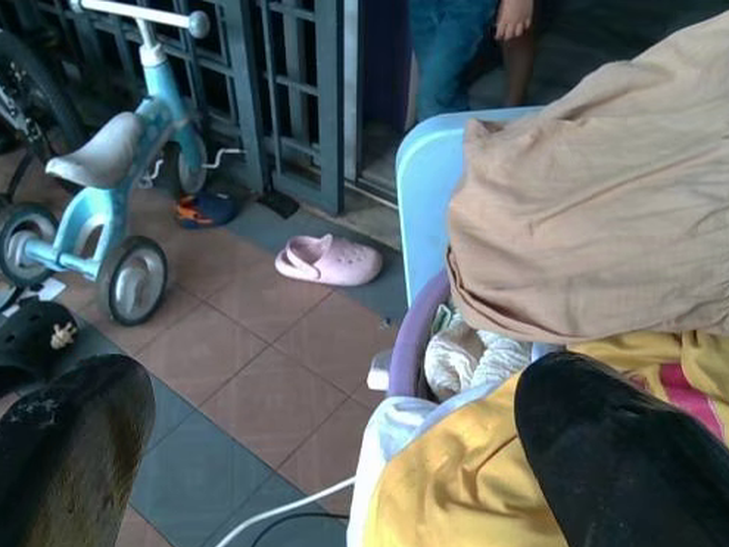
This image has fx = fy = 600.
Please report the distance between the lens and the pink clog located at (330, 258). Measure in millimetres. 1151 millimetres
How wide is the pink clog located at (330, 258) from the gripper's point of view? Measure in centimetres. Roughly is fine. 10 centimetres
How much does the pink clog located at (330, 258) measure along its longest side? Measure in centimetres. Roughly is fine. 20 centimetres
